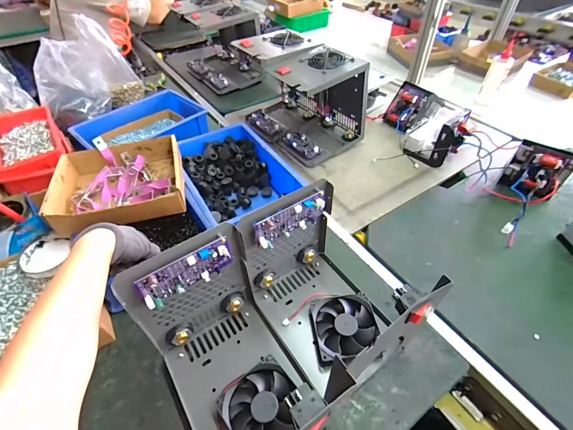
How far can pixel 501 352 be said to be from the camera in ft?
1.47

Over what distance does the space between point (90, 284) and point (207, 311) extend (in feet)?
0.53

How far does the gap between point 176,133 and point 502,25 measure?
47.73 inches

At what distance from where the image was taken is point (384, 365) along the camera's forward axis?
435 mm

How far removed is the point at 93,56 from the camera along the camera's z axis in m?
0.80

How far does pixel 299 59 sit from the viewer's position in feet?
2.28

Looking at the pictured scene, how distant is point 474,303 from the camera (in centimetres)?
49.9

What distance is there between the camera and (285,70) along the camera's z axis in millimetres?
663

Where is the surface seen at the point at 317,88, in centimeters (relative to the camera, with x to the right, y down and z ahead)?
(6.3, -25.8, 62.7)

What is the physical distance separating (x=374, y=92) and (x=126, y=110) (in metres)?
0.74

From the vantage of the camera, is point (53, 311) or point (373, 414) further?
point (373, 414)

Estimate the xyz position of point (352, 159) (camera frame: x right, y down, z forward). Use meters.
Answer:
(0.171, -0.144, 0.788)

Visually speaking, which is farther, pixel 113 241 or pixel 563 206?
pixel 563 206

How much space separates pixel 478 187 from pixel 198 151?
0.63 meters

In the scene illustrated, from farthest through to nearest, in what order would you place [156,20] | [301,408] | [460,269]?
[156,20], [460,269], [301,408]

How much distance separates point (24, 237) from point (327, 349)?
53.6 cm

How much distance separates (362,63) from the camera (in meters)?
0.66

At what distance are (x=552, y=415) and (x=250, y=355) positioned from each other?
1.323ft

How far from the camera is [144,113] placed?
863mm

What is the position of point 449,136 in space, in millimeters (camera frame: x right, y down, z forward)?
(369, -177, 693)

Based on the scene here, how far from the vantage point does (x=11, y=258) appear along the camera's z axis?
1.697 ft

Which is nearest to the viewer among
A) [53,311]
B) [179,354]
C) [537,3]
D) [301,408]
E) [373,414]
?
[301,408]

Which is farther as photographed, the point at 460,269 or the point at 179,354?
the point at 460,269
